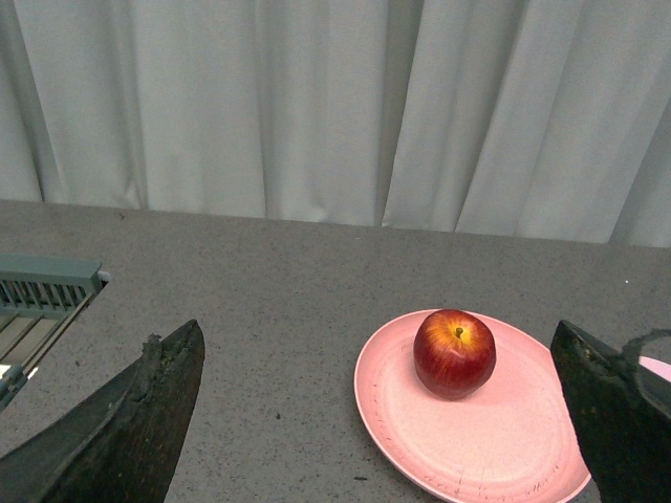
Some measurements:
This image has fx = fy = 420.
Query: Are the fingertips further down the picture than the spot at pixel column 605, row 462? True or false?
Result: False
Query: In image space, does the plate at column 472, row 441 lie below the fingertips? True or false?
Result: True
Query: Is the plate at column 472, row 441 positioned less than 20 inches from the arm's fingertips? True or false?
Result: True
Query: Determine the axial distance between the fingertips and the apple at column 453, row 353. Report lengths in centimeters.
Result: 20.7 centimeters
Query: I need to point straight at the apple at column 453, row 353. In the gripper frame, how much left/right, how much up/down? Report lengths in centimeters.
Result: 9.8 centimeters right, 20.0 centimeters down
